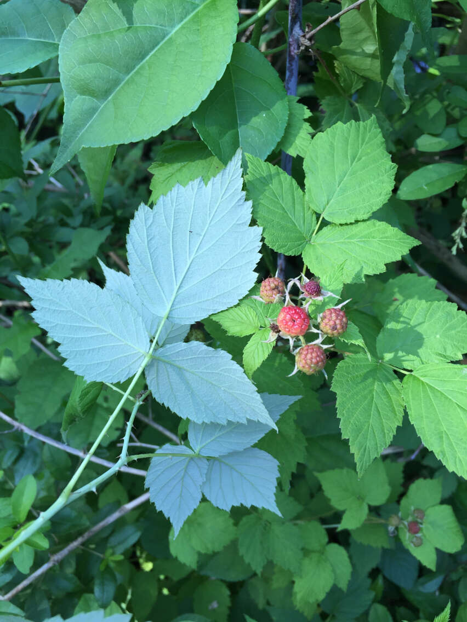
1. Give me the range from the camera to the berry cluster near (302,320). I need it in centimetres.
29.6 cm
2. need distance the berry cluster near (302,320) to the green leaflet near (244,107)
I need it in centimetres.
12.8 cm
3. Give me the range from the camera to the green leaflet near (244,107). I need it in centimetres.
34.9 cm
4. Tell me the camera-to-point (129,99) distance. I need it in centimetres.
31.8 cm
